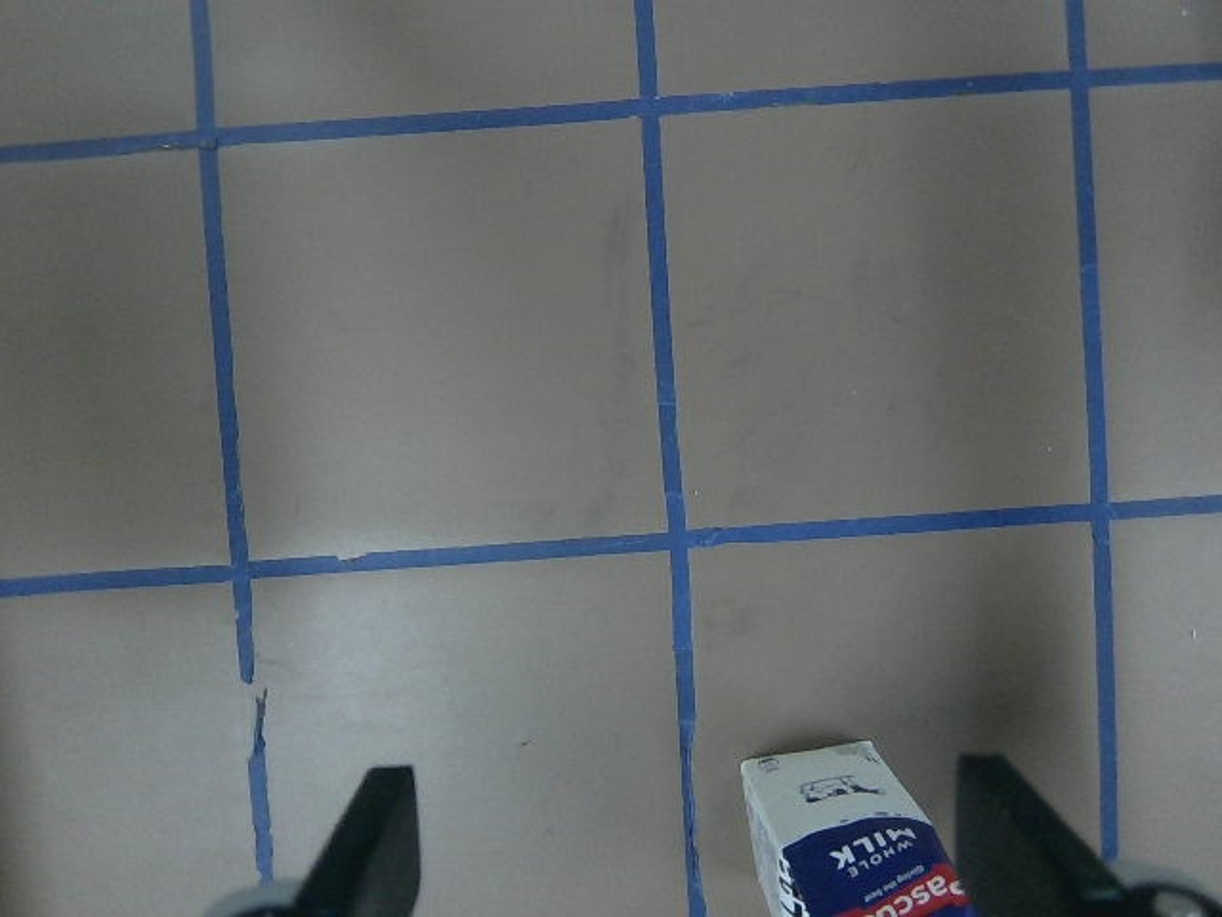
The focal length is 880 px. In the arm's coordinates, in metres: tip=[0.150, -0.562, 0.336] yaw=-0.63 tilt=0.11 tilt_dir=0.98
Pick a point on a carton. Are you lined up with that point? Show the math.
Carton: at (846, 845)
Going straight down, the gripper lands at: (642, 570)
Error right in the image ≈ 0.084 m
Error up in the image ≈ -0.106 m
Image right, in the arm's axes = (cos(yaw), sin(yaw)) = (cos(-0.63), sin(-0.63)) = (0.808, -0.589)
Image up, in the arm's axes = (-sin(yaw), cos(yaw)) = (0.589, 0.808)
Move = error right · image right + error up · image up = 0.084 · (0.808, -0.589) + (-0.106) · (0.589, 0.808) = (0.005, -0.135) m
New position = tip + move = (0.150, -0.562) + (0.005, -0.135) = (0.155, -0.697) m
Length of the move = √(0.005² + (-0.135)²) = 0.135 m
Lined up (within 0.02 m)? 0.135 ≥ 0.02, so no
